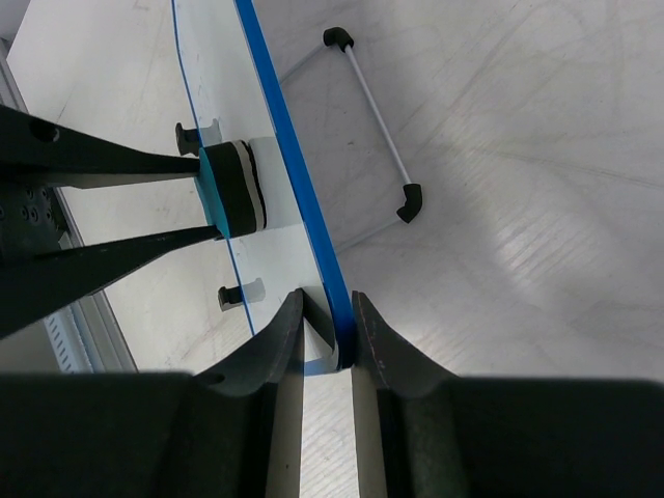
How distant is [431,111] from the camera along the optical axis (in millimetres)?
260

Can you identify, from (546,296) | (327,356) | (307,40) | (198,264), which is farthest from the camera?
(198,264)

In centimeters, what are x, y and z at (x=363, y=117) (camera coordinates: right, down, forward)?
(2.1, -9.6, 28.5)

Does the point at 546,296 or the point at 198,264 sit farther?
the point at 198,264

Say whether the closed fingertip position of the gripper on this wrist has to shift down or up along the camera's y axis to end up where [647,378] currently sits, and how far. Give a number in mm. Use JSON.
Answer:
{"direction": "down", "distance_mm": 44}

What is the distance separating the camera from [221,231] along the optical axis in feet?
0.62

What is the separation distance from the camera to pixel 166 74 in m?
0.41

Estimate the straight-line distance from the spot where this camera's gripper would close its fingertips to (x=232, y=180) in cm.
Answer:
6.3

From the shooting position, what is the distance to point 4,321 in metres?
0.11

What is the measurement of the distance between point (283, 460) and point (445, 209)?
0.690 ft

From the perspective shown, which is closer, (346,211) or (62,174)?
(62,174)

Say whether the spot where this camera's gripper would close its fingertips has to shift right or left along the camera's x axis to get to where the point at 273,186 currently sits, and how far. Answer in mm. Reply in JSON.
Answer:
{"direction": "left", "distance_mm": 20}

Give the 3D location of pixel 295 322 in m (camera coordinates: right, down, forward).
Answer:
(-0.010, 0.018, 0.110)

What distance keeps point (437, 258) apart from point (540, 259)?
0.06 meters

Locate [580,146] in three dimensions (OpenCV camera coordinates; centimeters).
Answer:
(13.4, -5.8, 21.7)

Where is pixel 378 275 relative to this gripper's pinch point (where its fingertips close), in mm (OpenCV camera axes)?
(32, -3, 128)

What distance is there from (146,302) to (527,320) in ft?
1.16

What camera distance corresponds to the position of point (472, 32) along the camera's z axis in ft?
0.81

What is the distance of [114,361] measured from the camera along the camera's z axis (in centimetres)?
43.7

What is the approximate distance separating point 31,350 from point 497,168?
0.61 meters

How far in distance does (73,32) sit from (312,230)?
57.7cm

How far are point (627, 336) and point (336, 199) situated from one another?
7.54 inches

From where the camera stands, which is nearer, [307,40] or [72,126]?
[307,40]

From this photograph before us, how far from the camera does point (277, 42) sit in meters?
0.33

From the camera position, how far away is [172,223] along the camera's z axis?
0.39 m

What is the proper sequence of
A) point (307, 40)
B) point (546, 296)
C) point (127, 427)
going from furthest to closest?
point (307, 40) → point (546, 296) → point (127, 427)

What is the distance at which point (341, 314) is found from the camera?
0.12 m
